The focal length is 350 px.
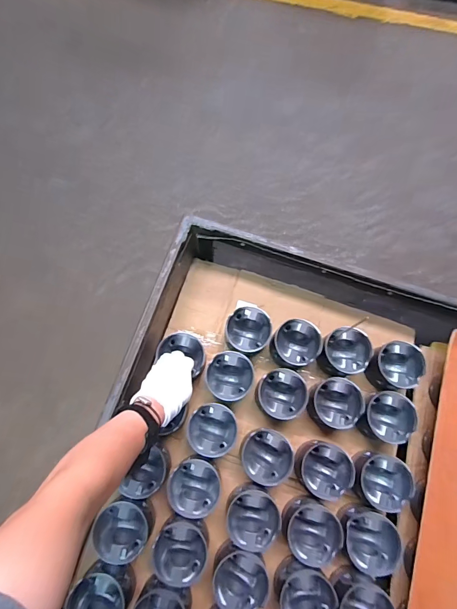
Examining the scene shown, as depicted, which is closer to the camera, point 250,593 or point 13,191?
point 250,593

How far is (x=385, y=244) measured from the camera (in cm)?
140.8

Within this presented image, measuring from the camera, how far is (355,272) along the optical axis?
647 millimetres

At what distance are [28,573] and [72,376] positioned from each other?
3.852 feet

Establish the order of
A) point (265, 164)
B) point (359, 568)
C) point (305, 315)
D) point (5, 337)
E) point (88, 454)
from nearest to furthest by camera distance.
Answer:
point (88, 454) < point (359, 568) < point (305, 315) < point (5, 337) < point (265, 164)

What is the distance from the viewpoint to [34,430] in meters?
1.281

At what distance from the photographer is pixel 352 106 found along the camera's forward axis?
162.0 centimetres

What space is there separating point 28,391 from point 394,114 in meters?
1.907

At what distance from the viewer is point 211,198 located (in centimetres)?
145.8

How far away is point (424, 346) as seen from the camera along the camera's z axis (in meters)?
0.752

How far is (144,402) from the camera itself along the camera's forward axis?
1.677 feet

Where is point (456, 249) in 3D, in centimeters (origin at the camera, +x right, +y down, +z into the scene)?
(90.6, -21.8, 139.6)

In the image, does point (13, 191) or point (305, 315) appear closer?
point (305, 315)

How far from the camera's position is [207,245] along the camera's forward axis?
2.441 ft

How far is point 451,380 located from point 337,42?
1888 mm

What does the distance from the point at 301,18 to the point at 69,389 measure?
2.074 m

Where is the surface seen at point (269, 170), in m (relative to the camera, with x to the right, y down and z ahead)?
(0.174, -0.572, 1.499)

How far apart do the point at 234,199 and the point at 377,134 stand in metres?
0.695

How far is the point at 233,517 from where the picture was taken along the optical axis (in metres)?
0.611

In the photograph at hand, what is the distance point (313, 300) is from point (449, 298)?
24.7 centimetres

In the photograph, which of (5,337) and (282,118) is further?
(282,118)

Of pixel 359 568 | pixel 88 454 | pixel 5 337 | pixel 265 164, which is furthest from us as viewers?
pixel 265 164

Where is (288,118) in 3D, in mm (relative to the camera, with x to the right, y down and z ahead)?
(268, -828, 1569)
